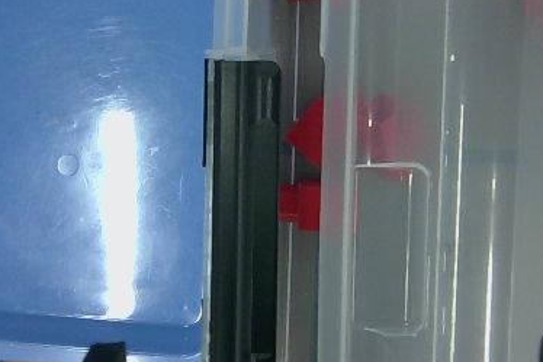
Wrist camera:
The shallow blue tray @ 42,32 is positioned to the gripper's left.
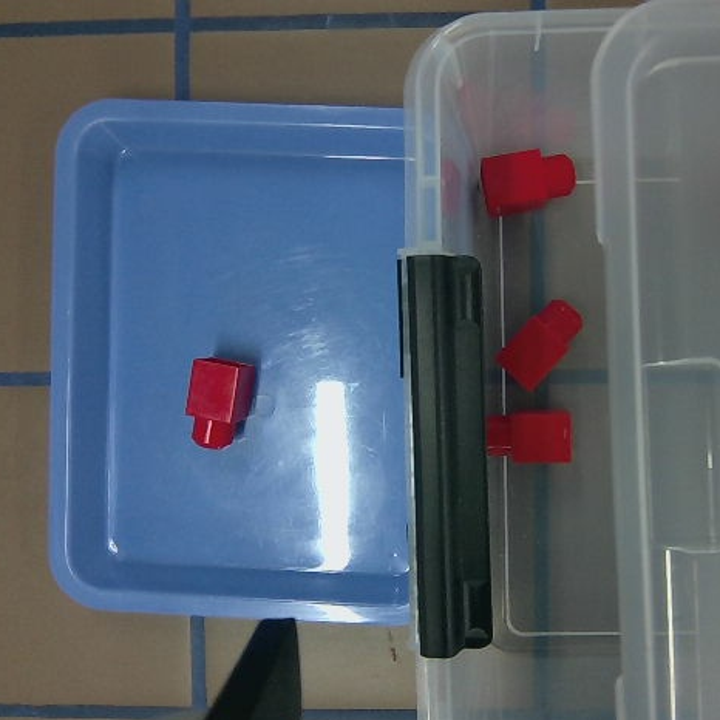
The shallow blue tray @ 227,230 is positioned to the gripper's left.
